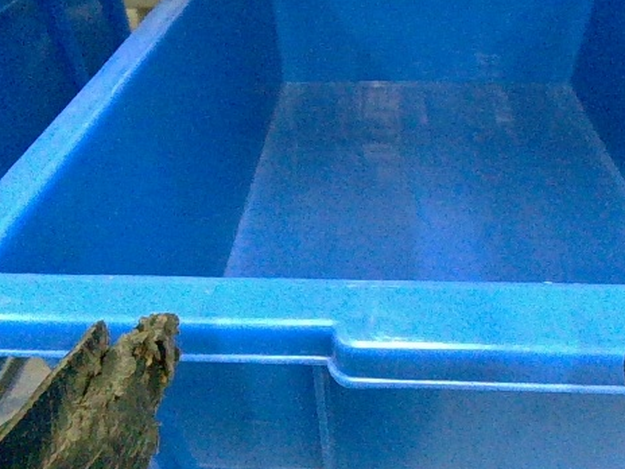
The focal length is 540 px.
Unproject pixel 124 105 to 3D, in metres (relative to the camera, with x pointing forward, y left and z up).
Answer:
(0.227, 0.078, 0.053)

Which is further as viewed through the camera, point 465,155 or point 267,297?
point 465,155

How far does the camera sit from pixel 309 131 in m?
0.522

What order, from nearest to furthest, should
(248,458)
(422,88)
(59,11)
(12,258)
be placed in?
(12,258)
(248,458)
(59,11)
(422,88)

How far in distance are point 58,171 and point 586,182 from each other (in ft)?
1.325

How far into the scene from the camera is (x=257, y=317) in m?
0.133

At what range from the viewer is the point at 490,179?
0.448 metres

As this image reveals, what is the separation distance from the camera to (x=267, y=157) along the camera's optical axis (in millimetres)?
492

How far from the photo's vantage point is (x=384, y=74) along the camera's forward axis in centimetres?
57.6

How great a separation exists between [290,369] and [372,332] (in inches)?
1.37

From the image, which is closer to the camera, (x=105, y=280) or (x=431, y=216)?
(x=105, y=280)

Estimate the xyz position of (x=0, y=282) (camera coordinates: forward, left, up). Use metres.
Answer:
(0.146, 0.081, -0.012)

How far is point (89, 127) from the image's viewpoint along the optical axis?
0.666ft

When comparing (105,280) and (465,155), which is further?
(465,155)

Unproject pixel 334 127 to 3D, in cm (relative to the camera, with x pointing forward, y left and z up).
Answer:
(52.4, -2.2, 10.5)

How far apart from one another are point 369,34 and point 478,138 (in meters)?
0.163

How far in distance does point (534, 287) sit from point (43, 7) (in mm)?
402

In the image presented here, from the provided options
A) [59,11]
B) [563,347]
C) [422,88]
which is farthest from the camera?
[422,88]

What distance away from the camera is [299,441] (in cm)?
19.1

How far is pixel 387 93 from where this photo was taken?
565 millimetres

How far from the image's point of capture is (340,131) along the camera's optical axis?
519 millimetres

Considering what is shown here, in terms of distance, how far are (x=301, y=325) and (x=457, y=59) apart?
1.631ft

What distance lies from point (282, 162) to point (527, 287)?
0.371m
